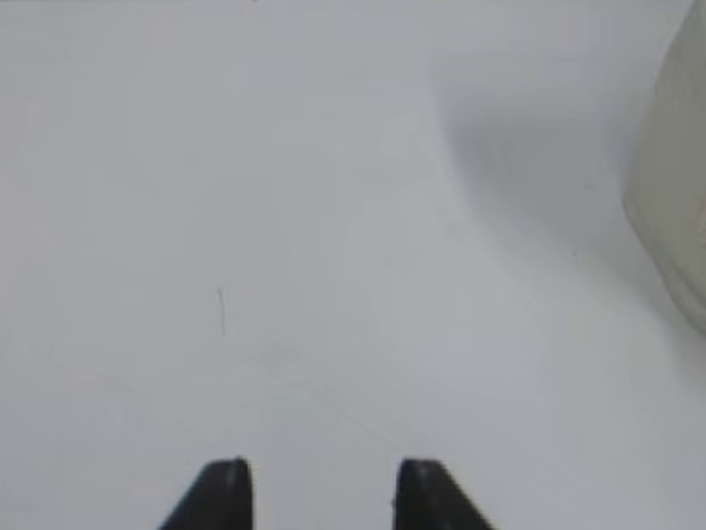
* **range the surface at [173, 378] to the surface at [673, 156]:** 29.5 centimetres
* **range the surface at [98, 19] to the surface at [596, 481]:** 54.2 centimetres
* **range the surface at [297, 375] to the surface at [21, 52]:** 39.6 centimetres
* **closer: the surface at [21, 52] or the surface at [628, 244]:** the surface at [628, 244]
